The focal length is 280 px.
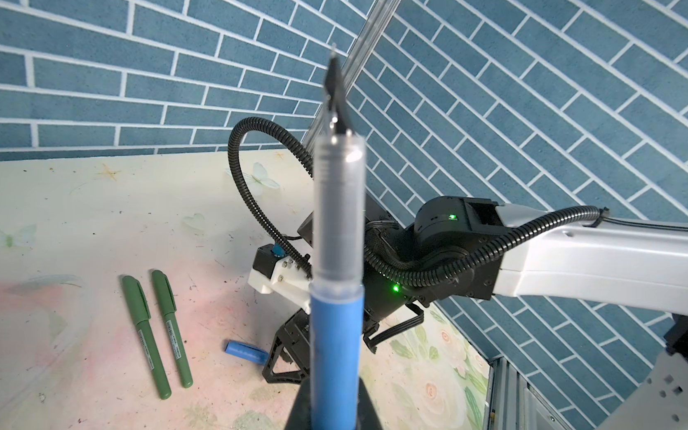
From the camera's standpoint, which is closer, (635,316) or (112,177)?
(112,177)

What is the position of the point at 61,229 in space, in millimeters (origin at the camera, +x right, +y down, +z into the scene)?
(-338, 16, 313)

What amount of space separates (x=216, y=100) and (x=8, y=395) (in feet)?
1.462

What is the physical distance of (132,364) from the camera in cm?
26.9

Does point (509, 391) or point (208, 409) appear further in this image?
point (509, 391)

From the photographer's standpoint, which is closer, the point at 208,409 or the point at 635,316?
the point at 208,409

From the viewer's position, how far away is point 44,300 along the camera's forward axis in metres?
0.261

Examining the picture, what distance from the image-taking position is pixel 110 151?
1.386 ft

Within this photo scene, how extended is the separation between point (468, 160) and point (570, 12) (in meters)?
0.269

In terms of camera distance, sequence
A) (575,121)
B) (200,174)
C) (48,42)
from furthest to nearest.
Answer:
(575,121)
(200,174)
(48,42)

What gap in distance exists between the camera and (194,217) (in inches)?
17.06

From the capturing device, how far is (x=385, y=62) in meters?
0.689

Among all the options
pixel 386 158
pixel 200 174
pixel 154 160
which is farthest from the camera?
pixel 386 158

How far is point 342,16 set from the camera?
597 mm

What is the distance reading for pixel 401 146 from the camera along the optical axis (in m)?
0.708

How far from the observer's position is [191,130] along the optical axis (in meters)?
0.506

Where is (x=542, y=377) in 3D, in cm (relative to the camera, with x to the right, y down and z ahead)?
(46.0, 35.3, 65.1)

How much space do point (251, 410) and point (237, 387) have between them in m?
0.029

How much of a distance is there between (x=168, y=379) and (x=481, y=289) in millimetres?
317

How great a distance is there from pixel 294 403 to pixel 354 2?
0.693 metres

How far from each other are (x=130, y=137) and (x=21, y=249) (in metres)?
0.212

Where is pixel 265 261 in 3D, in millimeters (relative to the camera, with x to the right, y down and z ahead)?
(-92, 52, 316)

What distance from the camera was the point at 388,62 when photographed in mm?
686
